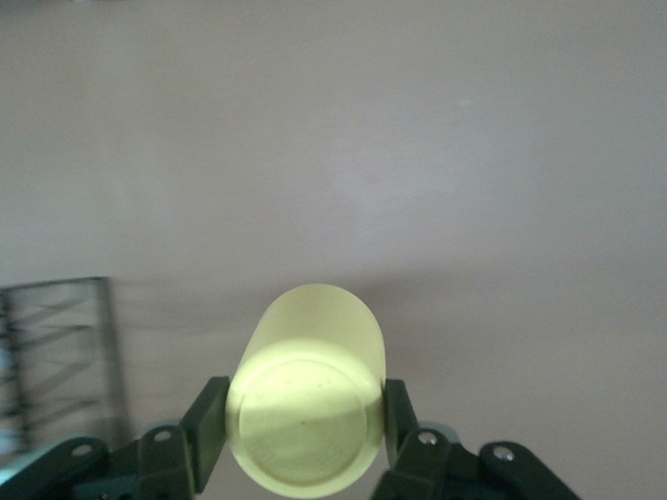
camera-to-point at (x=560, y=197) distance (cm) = 40.6
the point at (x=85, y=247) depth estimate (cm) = 46.1
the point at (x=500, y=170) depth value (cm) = 41.0
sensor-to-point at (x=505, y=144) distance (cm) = 40.8
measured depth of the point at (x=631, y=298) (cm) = 40.4
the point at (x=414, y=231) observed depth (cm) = 42.3
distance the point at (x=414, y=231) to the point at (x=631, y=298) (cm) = 22.8
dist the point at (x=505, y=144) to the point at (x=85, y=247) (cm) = 47.5
